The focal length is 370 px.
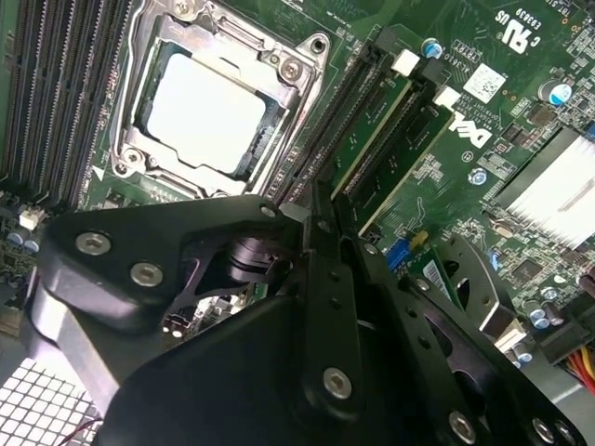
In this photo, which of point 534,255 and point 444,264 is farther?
point 534,255

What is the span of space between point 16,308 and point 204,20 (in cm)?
18.5

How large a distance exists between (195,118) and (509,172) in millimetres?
144

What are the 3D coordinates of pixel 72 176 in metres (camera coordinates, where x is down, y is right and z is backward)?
(-0.022, -0.109, -0.178)

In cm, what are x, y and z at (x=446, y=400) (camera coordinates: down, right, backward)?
(3.5, 2.9, -7.1)

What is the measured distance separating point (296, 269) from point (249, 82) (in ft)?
0.280

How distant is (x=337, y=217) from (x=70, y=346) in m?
0.099

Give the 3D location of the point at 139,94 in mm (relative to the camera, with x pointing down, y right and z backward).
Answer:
(-53, -66, -154)

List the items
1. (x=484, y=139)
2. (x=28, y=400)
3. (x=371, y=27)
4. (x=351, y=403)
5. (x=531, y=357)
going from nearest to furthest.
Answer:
(x=351, y=403) < (x=371, y=27) < (x=484, y=139) < (x=28, y=400) < (x=531, y=357)

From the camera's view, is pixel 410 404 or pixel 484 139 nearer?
pixel 410 404

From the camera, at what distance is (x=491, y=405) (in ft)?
0.292

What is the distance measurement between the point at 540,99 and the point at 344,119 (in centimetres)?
8.1

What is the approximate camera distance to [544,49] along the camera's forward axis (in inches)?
5.59

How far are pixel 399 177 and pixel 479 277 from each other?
48 mm

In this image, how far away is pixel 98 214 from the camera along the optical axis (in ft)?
0.267

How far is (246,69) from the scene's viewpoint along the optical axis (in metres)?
0.147

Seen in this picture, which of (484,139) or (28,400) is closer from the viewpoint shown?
(484,139)

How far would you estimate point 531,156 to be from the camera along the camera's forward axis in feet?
0.538

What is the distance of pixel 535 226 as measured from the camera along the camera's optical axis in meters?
0.175

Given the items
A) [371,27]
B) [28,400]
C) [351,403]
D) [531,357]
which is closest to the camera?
[351,403]

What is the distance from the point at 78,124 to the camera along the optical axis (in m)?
0.167

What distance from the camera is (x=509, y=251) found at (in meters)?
0.191

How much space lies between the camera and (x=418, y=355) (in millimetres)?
80
